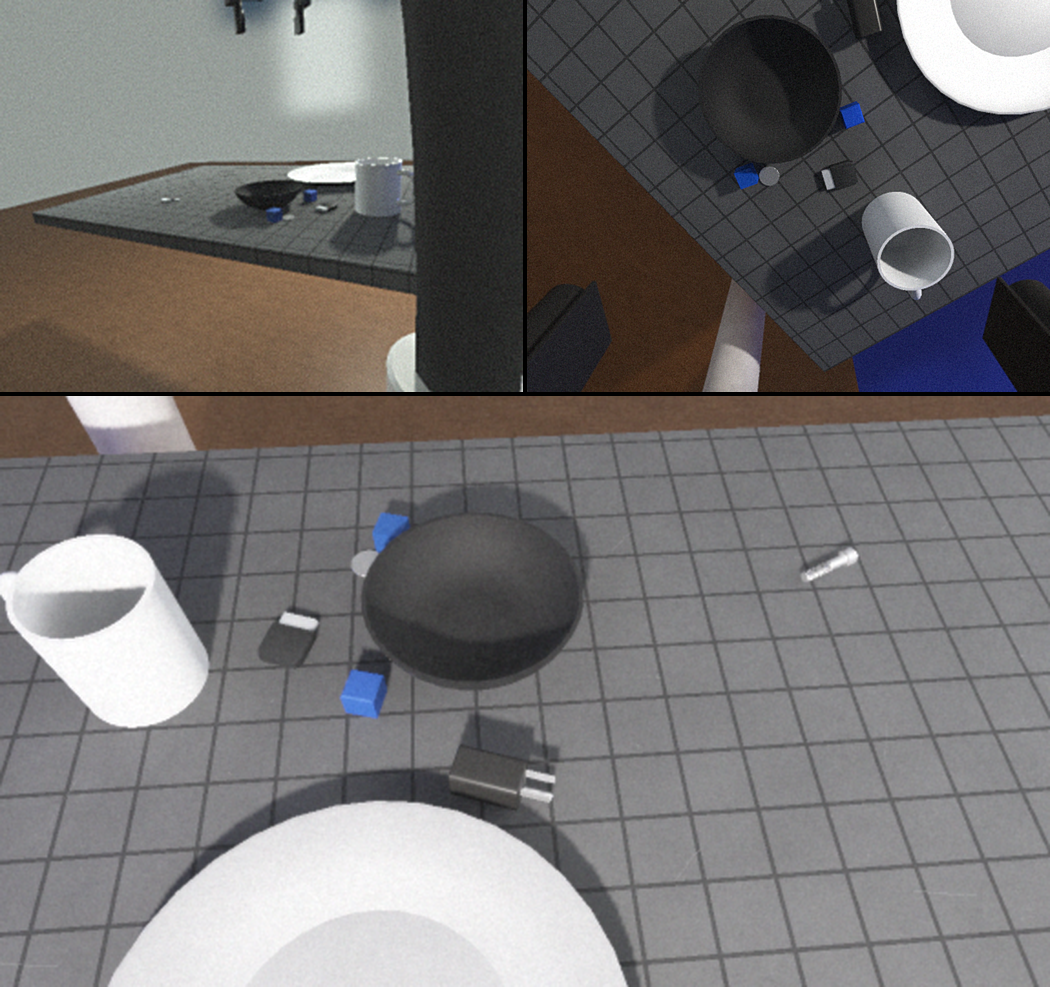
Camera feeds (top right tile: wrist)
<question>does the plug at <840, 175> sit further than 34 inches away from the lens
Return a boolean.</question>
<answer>false</answer>
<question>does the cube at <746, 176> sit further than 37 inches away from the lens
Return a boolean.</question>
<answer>false</answer>
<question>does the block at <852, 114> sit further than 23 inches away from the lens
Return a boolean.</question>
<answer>false</answer>
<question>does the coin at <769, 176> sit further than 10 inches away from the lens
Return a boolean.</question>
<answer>true</answer>
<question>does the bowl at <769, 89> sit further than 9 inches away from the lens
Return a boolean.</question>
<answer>true</answer>
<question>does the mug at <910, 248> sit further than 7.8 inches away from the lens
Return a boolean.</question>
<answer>true</answer>
